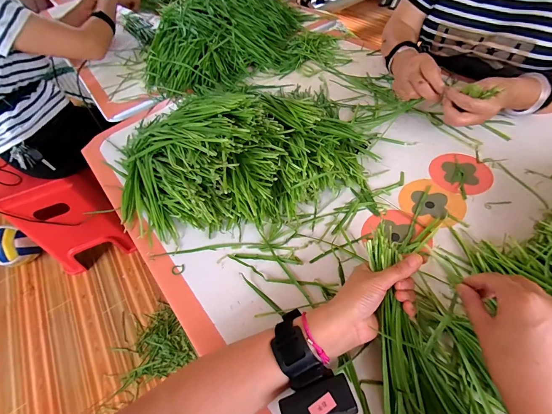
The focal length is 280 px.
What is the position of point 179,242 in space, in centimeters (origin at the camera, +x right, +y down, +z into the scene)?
(-15.5, 5.7, 44.5)

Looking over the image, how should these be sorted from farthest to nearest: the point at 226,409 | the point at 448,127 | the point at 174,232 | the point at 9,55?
the point at 9,55 → the point at 448,127 → the point at 174,232 → the point at 226,409

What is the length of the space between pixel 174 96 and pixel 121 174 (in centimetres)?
26.2

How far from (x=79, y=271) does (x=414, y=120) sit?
4.933 feet

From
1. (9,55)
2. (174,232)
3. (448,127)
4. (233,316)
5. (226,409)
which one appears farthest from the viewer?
(9,55)

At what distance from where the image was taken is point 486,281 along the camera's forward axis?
0.857 ft

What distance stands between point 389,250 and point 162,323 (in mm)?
1064

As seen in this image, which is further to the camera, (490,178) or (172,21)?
(172,21)

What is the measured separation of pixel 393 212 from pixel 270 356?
0.28 metres

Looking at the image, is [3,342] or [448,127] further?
[3,342]

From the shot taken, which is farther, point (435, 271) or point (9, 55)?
point (9, 55)

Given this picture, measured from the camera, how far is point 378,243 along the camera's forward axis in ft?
1.08

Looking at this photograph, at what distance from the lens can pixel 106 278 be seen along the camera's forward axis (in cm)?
128.0

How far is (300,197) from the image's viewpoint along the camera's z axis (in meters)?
0.44

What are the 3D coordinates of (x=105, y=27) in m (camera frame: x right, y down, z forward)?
(-0.514, -0.541, 0.832)

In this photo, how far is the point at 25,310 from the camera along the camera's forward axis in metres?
1.22

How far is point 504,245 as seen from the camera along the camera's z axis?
37.3 cm

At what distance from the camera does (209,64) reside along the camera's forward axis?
0.72 m

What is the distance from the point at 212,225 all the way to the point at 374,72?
0.59 meters

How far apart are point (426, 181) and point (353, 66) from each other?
42.5cm

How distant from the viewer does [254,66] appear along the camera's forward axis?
76.3cm

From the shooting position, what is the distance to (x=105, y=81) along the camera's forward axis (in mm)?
803

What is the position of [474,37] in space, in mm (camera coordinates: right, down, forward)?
(439, -373, 609)
